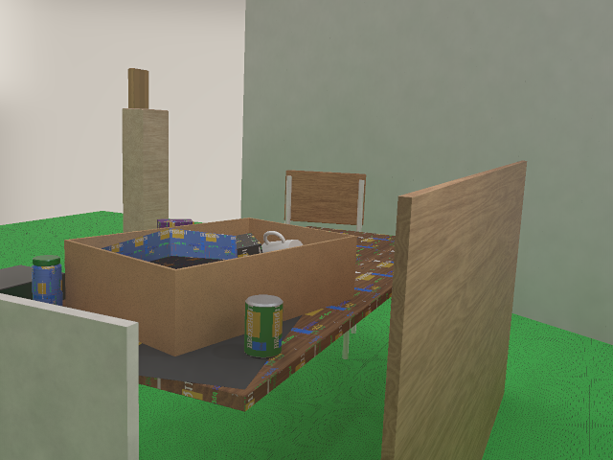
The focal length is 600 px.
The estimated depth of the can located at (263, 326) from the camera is 116 cm.
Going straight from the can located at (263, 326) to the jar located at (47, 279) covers 54 cm.
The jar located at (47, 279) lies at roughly 136 cm from the camera.
